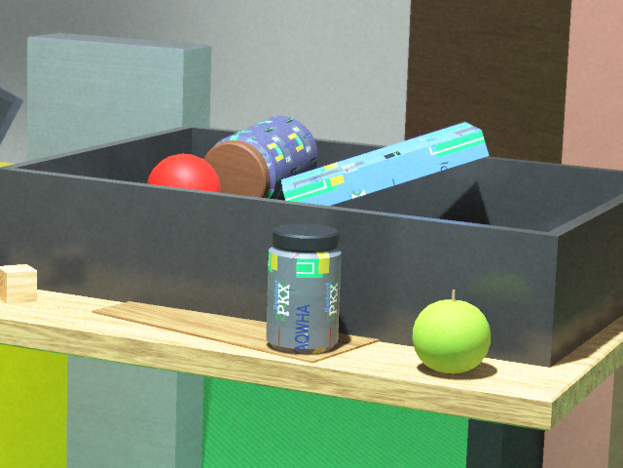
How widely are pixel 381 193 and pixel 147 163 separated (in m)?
0.273

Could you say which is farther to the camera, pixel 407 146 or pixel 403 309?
pixel 407 146

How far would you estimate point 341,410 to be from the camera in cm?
466.5

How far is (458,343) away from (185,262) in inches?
13.13

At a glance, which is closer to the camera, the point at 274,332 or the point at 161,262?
the point at 274,332

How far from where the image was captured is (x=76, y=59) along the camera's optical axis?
12.597 ft

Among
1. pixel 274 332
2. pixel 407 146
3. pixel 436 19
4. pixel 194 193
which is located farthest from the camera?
pixel 436 19

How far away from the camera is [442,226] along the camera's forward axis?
1.665 meters

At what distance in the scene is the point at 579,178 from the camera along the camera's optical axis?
2005 millimetres

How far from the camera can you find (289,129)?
2.074 meters

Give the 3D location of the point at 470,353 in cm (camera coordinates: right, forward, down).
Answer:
(13.8, 158.3, 10.3)

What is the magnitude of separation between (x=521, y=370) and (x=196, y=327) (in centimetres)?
31.5

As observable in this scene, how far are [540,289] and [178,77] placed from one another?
2.199 meters

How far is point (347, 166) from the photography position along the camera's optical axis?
1913 millimetres

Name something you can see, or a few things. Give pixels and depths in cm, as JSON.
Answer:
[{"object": "book", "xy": [387, 166], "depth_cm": 185.2}]

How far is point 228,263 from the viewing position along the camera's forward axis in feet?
5.801

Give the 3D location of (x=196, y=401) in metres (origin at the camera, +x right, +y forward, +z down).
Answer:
(-0.250, 3.967, 0.362)

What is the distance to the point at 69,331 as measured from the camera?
5.658 feet
